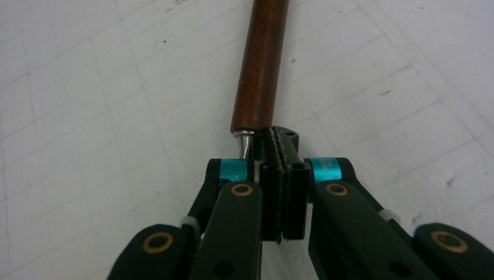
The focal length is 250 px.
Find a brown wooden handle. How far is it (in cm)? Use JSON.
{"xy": [258, 83], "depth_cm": 9.5}
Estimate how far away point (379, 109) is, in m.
0.109
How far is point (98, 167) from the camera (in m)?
0.132
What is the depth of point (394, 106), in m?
0.107
